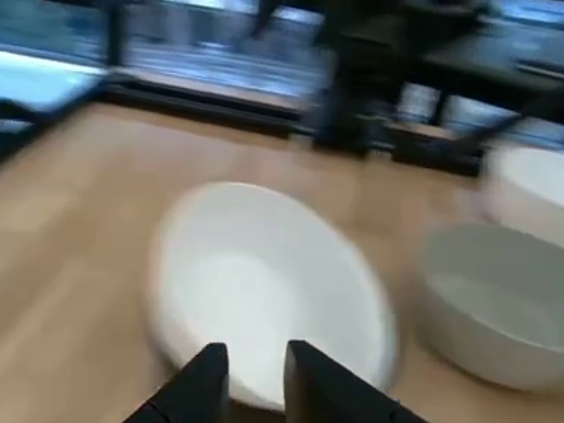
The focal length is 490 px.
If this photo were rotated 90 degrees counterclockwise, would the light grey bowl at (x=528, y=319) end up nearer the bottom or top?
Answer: top
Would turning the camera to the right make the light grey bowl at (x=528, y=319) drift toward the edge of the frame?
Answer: no
